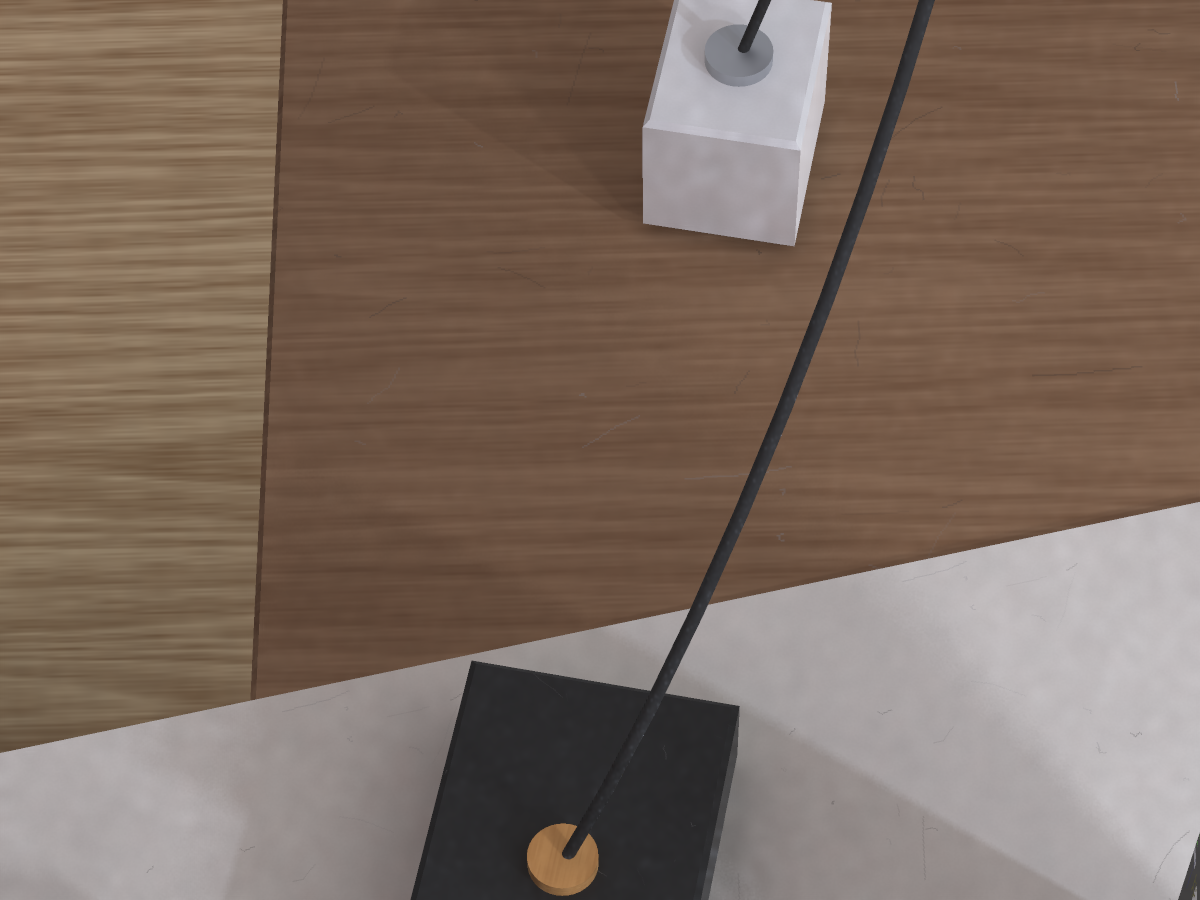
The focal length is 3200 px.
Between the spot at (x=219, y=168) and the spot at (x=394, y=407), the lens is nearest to the spot at (x=394, y=407).
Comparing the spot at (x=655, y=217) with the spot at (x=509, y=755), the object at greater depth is the spot at (x=655, y=217).
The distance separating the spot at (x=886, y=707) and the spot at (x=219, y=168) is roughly 1230 millimetres.
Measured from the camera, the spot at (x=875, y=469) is 1053 millimetres away.
